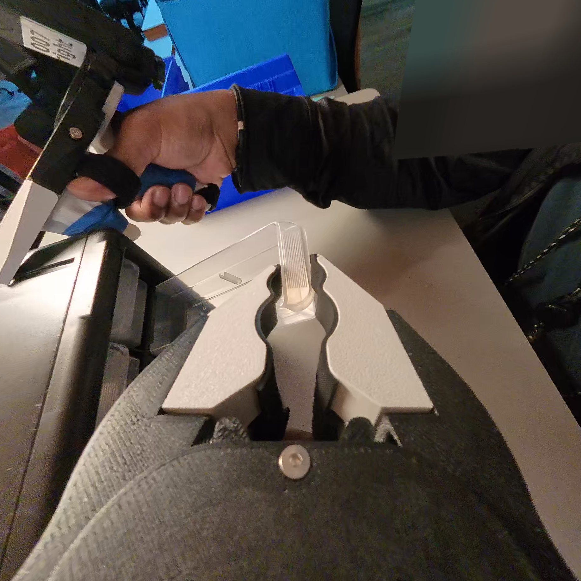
[request] Depth-wise, how much farther is point column 22, row 86 than point column 75, row 8? Tell me briefly.
[reply] 117 centimeters farther.
[request] Point column 183, row 281 or point column 394, row 51: which one is nearer the camera? Tell me briefly.
[reply] Point column 183, row 281, by the look of it.
[request] Tell me the distance between the camera and point column 487, row 373. Tell me briefly.
[reply] It's 27 centimeters away.
[request] Tell me how far into the scene point column 216, row 280 sits, measured from the camera. Tell me briefly.
[reply] I'd say 20 centimeters.
[request] Camera distance of point column 305, row 304? Tell me briefly.
[reply] Close to 14 centimeters.
[request] distance point column 305, row 304 and point column 394, row 51
Tell me briefly.
[reply] Around 286 centimeters, point to point.
